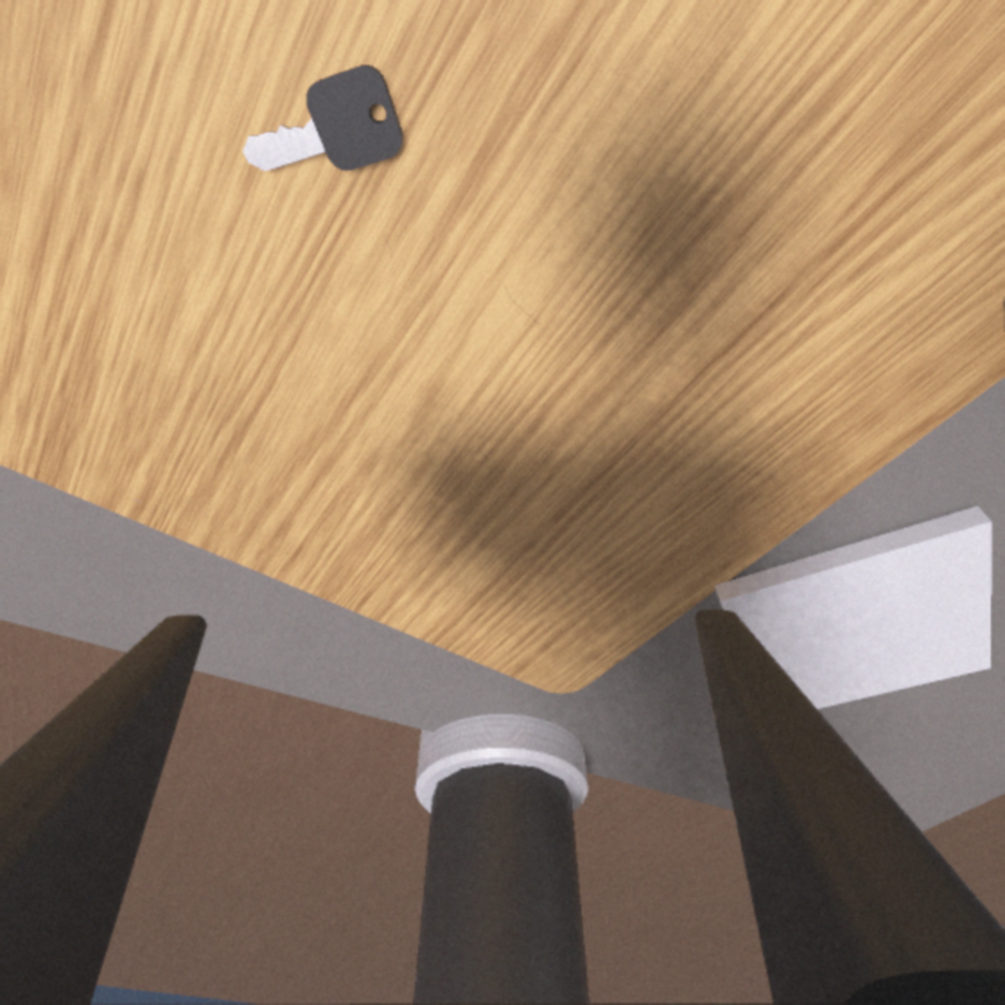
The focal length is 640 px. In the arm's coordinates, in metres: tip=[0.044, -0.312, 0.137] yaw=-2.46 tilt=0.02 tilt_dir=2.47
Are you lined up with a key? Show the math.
Key: pixel (336, 124)
Spot straight below the gripper: (474, 316)
Error right in the picture ≈ -0.031 m
Error up in the picture ≈ 0.049 m
Picture right, in the arm's axes = (cos(yaw), sin(yaw)) = (cos(-2.46), sin(-2.46)) = (-0.777, -0.630)
Picture up, in the arm's axes = (-sin(yaw), cos(yaw)) = (0.630, -0.777)
Move = error right · picture right + error up · picture up = -0.031 · (-0.777, -0.630) + 0.049 · (0.630, -0.777) = (0.055, -0.019) m
New position = tip + move = (0.044, -0.312) + (0.055, -0.019) = (0.099, -0.331) m
Distance to move = √(0.055² + (-0.019)²) = 0.058 m
Lined up (within 0.02 m)? 0.058 ≥ 0.02, so no
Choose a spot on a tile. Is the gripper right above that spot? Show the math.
Tile: pixel (876, 611)
Spot straight below the gripper: (474, 316)
Error right in the picture ≈ 0.154 m
Error up in the picture ≈ -0.121 m
Picture right, in the arm's axes = (cos(yaw), sin(yaw)) = (cos(-2.46), sin(-2.46)) = (-0.777, -0.630)
Picture up, in the arm's axes = (-sin(yaw), cos(yaw)) = (0.630, -0.777)
Move = error right · picture right + error up · picture up = 0.154 · (-0.777, -0.630) + (-0.121) · (0.630, -0.777) = (-0.196, -0.003) m
New position = tip + move = (0.044, -0.312) + (-0.196, -0.003) = (-0.152, -0.315) m
Distance to move = √((-0.196)² + (-0.003)²) = 0.196 m
Lined up (within 0.02 m)? 0.196 ≥ 0.02, so no
